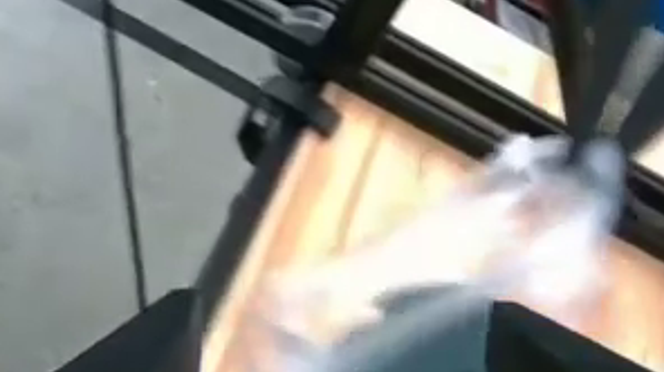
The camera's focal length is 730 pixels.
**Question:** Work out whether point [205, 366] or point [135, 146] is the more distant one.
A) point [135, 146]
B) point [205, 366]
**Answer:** A

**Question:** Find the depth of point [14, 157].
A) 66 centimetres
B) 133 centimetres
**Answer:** B

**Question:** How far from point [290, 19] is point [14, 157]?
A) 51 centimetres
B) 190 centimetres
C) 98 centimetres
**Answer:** C

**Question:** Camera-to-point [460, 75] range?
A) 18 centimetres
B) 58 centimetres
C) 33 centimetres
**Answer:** B

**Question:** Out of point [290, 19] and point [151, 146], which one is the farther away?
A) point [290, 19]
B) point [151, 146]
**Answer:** B

